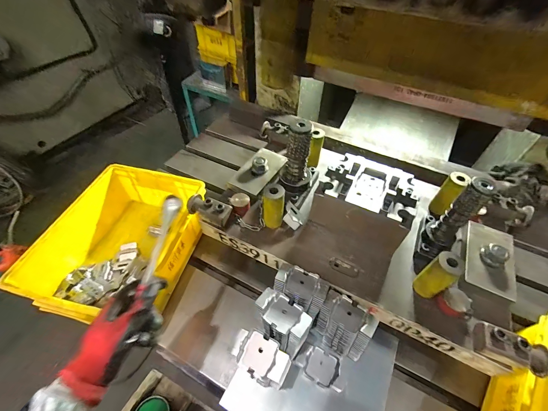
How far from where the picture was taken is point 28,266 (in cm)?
51.7

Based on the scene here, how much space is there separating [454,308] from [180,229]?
0.524 m

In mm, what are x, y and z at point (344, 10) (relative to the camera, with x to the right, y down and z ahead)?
(66, -183, 249)

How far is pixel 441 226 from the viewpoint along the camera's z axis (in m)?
0.484

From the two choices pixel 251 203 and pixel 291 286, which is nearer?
pixel 291 286

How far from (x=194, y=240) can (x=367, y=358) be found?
46.0 cm

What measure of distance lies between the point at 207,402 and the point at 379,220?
20.87 inches

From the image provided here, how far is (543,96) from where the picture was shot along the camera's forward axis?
227 mm

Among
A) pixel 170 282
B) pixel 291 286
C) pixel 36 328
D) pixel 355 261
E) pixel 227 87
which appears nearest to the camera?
pixel 291 286

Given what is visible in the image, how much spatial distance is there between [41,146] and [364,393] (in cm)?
284.7

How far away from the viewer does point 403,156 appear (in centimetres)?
83.1

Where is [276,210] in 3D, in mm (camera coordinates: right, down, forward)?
(5, 11, 519)

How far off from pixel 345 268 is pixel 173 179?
1.502ft

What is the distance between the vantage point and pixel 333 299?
0.456 m

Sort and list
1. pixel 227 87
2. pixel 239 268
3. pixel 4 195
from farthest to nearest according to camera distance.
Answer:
pixel 4 195 → pixel 227 87 → pixel 239 268

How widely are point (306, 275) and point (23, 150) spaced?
263.3 centimetres

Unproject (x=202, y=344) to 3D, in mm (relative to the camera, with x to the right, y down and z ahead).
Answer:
(-143, 279, 530)

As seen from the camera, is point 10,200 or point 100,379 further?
point 10,200

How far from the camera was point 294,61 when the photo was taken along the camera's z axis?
1.001 ft

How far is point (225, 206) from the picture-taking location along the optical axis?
0.539 metres

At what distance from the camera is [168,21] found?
1.446 m

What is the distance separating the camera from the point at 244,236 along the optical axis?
0.550m

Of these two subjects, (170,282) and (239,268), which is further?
(239,268)
